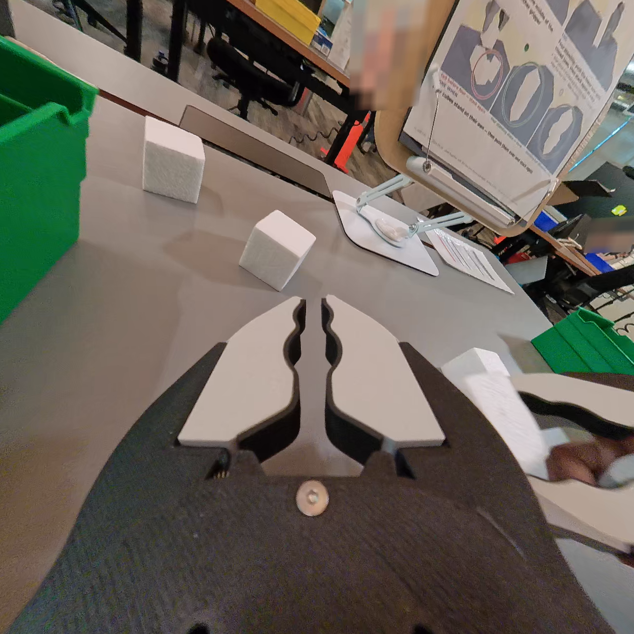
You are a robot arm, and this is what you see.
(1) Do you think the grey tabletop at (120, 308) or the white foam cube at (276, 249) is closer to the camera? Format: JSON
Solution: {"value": "grey tabletop"}
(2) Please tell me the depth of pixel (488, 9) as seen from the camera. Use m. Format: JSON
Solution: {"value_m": 0.277}
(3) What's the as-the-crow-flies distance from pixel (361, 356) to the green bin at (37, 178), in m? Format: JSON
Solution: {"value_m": 0.169}
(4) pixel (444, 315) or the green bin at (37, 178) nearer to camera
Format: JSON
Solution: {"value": "green bin at (37, 178)"}
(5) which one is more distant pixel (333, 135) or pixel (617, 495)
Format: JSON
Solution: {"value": "pixel (333, 135)"}
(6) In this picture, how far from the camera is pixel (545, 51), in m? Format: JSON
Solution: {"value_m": 0.315}
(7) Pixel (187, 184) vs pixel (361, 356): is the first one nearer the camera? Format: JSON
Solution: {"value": false}
